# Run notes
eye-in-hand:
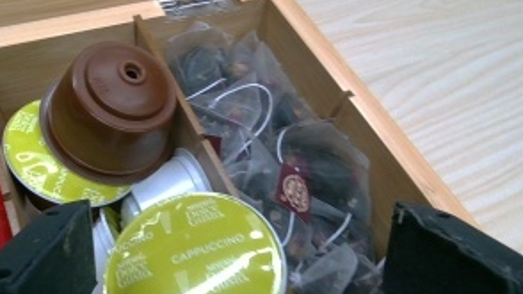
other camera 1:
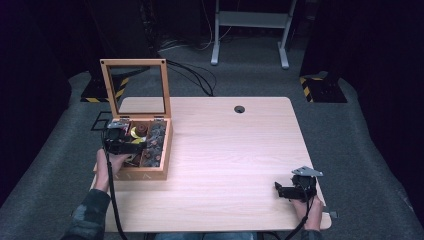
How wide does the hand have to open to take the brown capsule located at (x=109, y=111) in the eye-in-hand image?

It's about 4.8 cm across.

